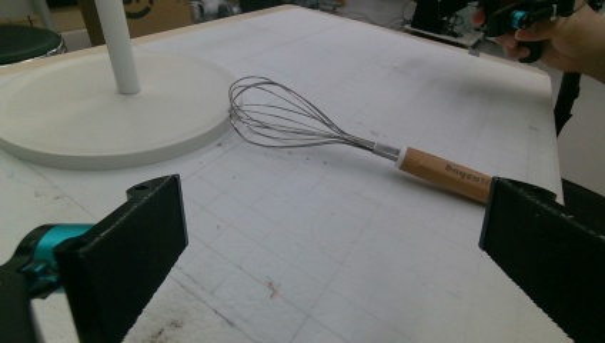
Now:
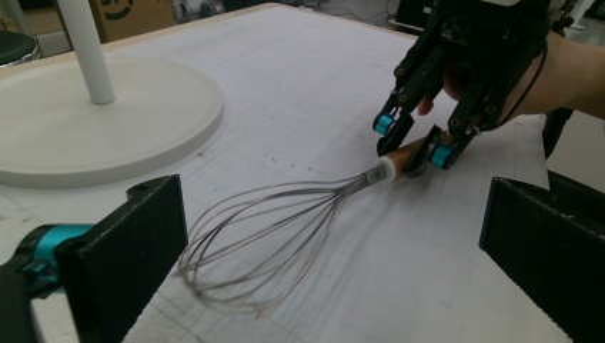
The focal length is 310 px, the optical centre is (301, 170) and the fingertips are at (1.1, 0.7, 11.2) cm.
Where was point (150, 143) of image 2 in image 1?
[173, 132]
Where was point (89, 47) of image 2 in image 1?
[119, 41]
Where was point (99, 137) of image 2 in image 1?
[125, 125]
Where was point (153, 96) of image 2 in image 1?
[176, 88]
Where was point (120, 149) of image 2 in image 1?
[145, 136]
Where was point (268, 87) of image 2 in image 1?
[285, 84]
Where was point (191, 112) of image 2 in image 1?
[212, 104]
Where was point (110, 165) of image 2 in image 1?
[136, 150]
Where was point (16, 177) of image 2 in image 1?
[49, 158]
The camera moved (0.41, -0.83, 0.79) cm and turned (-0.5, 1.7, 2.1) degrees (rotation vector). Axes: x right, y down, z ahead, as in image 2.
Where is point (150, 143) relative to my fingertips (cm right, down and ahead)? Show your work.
Match in image 1: (173, 132)
Lens distortion: small, but there's too little parallax to triangulate reliably
Depth ≈ 23.5 cm
Right of the camera = (x - centre x) · depth / focal length = (150 - 301) · 23.5 / 310 = -11.4 cm
Down from the camera = (y - centre y) · depth / focal length = (143 - 170) · 23.5 / 310 = -2.0 cm
Offset = (right, down, depth) - fingertips = (-11.4, -2.0, 23.5) - (1.1, 0.7, 11.2) = (-12.5, -2.7, 12.3) cm
Between the fingers? no
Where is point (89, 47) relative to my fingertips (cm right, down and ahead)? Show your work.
Match in image 1: (119, 41)
Lens distortion: small
Without the rotation = (119, 41) rotated by (0.5, -1.7, -2.1) degrees = (101, 42)
Disparity in x = 101 - 89 = 12 px
Pixels from centre = 101 - 301 = -200 px
Depth = (focal length · move right - pixels from centre · move ahead) / disparity = (310 · 0.41 - (-200) · 0.79) / 12 = (127.1 - (-158)) / 12 = 285.1 / 12 = 23.8 cm
Right of the camera ≈ -16.5 cm
Down from the camera ≈ -9.5 cm
Offset = (right, down, depth) - fingertips = (-16.5, -9.5, 23.8) - (1.1, 0.7, 11.2) = (-17.6, -10.2, 12.6) cm
Between the fingers? no
